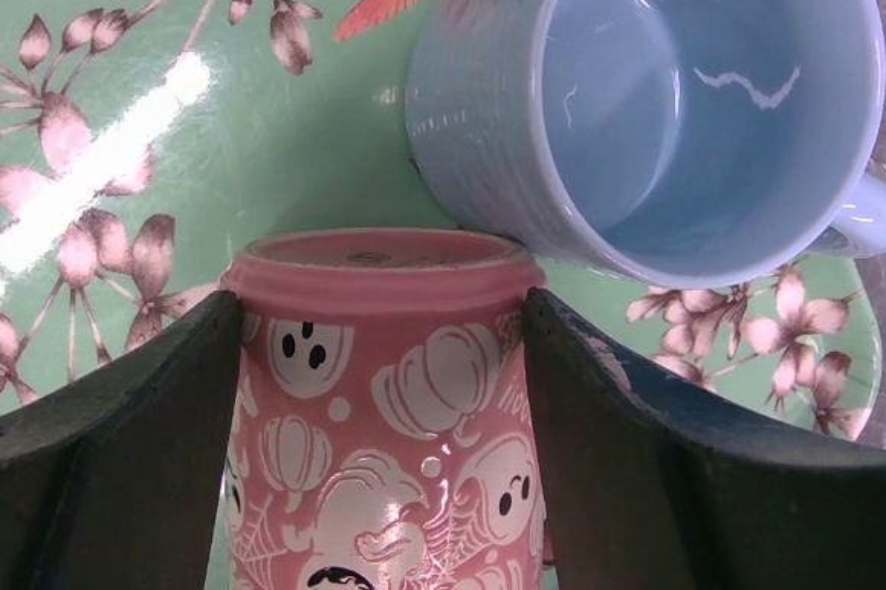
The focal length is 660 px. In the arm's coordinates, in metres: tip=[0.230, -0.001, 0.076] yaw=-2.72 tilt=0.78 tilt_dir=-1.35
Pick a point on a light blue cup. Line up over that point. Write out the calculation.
Light blue cup: at (648, 71)
Spot straight below the gripper: (380, 308)
Error right in the image: about 0.100 m
Error up in the image: about 0.061 m
Image right, in the arm's axes = (cos(yaw), sin(yaw)) = (cos(-2.72), sin(-2.72)) = (-0.912, -0.409)
Image up, in the arm's axes = (-sin(yaw), cos(yaw)) = (0.409, -0.912)
Move = error right * image right + error up * image up = 0.100 * (-0.912, -0.409) + 0.061 * (0.409, -0.912) = (-0.066, -0.097) m
Goal = tip + move = (0.230, -0.001) + (-0.066, -0.097) = (0.164, -0.098) m
Distance to move = sqrt((-0.066)^2 + (-0.097)^2) = 0.117 m
Lined up already (within 0.02 m)? 0.117 >= 0.02, so no
